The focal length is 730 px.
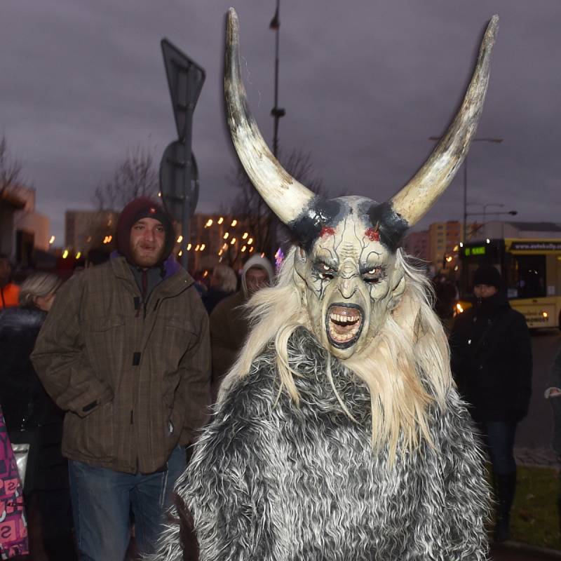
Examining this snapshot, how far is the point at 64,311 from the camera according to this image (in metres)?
3.34

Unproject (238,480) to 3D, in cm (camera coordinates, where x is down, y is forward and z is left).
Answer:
(57, 212, 12)

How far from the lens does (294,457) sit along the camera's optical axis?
2176 millimetres

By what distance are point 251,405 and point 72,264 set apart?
17.6 ft

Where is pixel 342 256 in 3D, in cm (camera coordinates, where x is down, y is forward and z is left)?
(-8, 236, -20)

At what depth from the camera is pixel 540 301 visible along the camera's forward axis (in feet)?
72.7

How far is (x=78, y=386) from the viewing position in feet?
10.6

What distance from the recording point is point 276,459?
2156mm

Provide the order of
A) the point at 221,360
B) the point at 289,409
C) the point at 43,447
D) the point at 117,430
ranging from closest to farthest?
the point at 289,409, the point at 117,430, the point at 43,447, the point at 221,360

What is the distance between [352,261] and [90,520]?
1789 mm

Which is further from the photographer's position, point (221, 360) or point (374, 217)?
point (221, 360)

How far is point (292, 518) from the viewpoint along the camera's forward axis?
2.13 metres

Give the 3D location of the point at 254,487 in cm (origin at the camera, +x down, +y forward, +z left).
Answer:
(59, 211, 8)

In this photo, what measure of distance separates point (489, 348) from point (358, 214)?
3.45 m

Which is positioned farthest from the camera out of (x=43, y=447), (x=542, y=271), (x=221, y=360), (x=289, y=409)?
(x=542, y=271)

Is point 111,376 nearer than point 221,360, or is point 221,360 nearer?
point 111,376

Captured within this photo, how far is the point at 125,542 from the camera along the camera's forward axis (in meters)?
3.26

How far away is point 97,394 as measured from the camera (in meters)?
3.24

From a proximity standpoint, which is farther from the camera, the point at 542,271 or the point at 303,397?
the point at 542,271

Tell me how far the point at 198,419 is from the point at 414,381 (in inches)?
58.2

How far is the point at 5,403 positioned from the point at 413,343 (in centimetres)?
260

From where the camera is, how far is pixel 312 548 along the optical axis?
2.14 meters

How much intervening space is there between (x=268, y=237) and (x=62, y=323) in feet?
41.9
